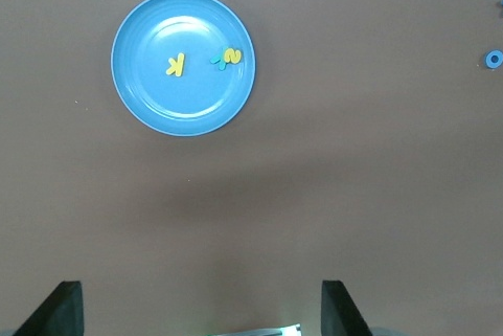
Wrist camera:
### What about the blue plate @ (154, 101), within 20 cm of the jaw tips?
no

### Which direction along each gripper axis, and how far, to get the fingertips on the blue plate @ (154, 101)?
left: 9.9 cm; up: 7.6 cm; forward: 43.0 cm

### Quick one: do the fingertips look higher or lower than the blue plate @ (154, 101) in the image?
lower

